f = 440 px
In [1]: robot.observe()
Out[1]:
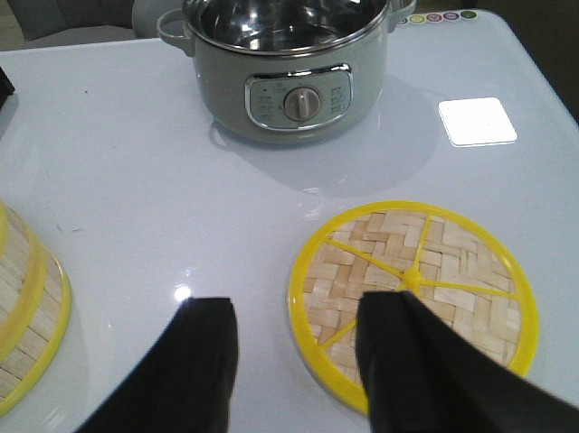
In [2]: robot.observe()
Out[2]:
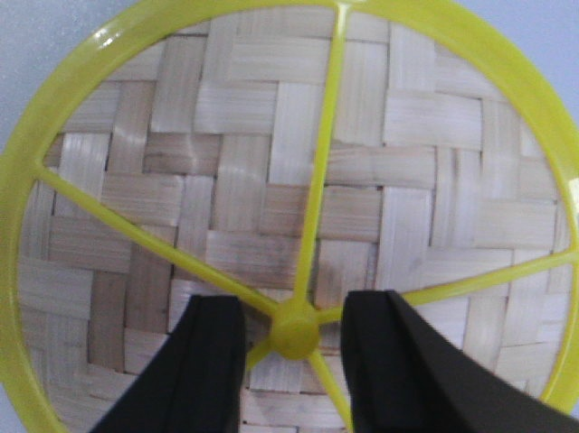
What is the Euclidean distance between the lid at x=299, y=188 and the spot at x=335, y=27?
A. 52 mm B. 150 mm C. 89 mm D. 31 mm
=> A
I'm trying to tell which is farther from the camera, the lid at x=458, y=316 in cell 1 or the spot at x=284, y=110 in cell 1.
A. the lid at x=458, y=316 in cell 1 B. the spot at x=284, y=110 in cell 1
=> B
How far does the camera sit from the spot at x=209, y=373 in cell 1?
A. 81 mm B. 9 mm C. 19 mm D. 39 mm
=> A
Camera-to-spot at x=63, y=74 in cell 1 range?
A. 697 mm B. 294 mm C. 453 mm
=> A
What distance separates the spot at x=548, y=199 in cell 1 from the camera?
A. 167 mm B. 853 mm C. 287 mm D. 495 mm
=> D
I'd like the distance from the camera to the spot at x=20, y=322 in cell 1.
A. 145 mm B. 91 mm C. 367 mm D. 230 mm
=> C
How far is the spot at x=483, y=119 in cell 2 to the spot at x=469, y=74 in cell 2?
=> 15 mm.
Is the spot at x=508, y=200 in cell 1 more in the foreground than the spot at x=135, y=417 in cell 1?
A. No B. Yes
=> A
